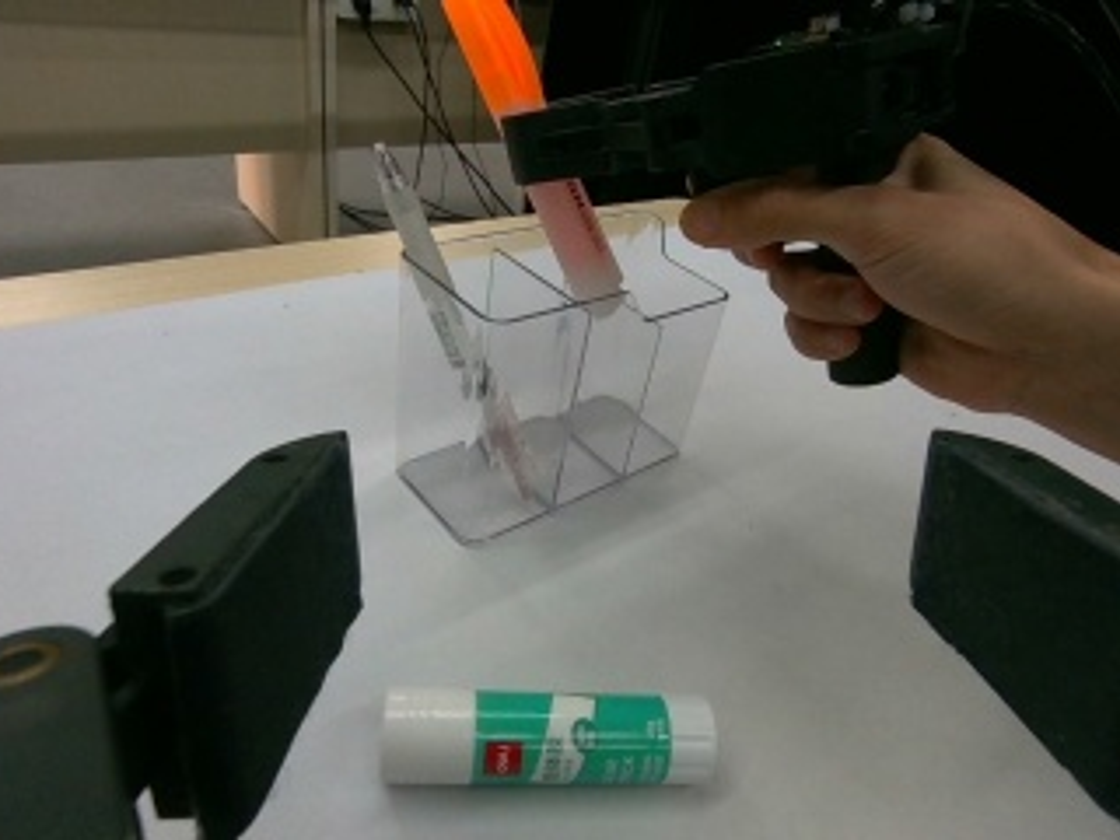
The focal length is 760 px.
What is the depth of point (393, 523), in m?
0.30
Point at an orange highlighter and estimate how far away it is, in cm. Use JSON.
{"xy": [554, 194], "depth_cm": 27.2}
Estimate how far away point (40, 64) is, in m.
1.31
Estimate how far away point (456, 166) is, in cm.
197.5
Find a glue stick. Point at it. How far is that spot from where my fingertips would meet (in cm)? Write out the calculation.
Where the fingertips would meet: at (642, 470), depth: about 11.4 cm
Glue stick: at (509, 740), depth: about 21.1 cm
Ahead = object depth - fingertip depth = 21.1 - 11.4 = 9.7 cm
Right of the fingertips: about -2.9 cm
Down from the fingertips: about 8.2 cm
Straight-line distance = sqrt(ahead^2 + right^2 + down^2) = sqrt(9.7^2 + (-2.9)^2 + 8.2^2) = 13.0 cm
